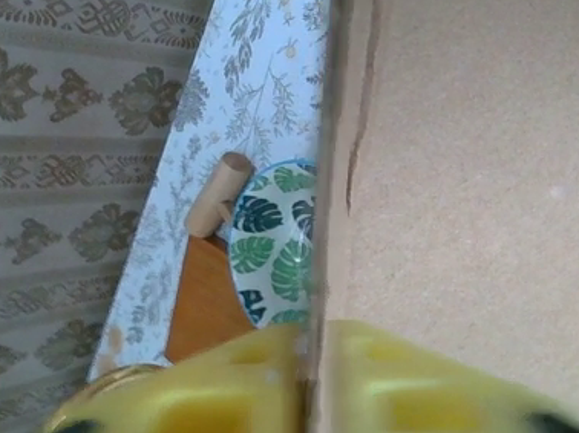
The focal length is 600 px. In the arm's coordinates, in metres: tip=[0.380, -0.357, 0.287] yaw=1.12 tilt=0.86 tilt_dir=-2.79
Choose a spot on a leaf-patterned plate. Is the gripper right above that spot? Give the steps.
Leaf-patterned plate: pixel (270, 244)
Where the gripper would land: (492, 294)
Gap right in the picture ≈ -0.238 m
Gap up in the picture ≈ -0.009 m (measured parallel to the ground, though from here the point appears above the landing spot)
Picture right, in the arm's axes = (cos(yaw), sin(yaw)) = (cos(1.12), sin(1.12)) = (0.436, 0.900)
Picture up, in the arm's axes = (-sin(yaw), cos(yaw)) = (-0.900, 0.436)
Move = gap right * picture right + gap up * picture up = -0.238 * (0.436, 0.900) + (-0.009) * (-0.900, 0.436) = (-0.096, -0.218) m
New position = tip + move = (0.380, -0.357) + (-0.096, -0.218) = (0.284, -0.575) m
Length of the move = sqrt((-0.096)^2 + (-0.218)^2) = 0.238 m
Lined up (within 0.02 m)? 0.238 >= 0.02, so no
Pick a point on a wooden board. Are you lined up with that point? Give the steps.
Wooden board: pixel (209, 315)
Where the gripper would land: (492, 294)
Gap right in the picture ≈ -0.320 m
Gap up in the picture ≈ -0.071 m
Picture right, in the arm's axes = (cos(yaw), sin(yaw)) = (cos(1.12), sin(1.12)) = (0.436, 0.900)
Picture up, in the arm's axes = (-sin(yaw), cos(yaw)) = (-0.900, 0.436)
Move = gap right * picture right + gap up * picture up = -0.320 * (0.436, 0.900) + (-0.071) * (-0.900, 0.436) = (-0.076, -0.319) m
New position = tip + move = (0.380, -0.357) + (-0.076, -0.319) = (0.304, -0.676) m
Length of the move = sqrt((-0.076)^2 + (-0.319)^2) = 0.328 m
Lined up (within 0.02 m)? 0.328 >= 0.02, so no
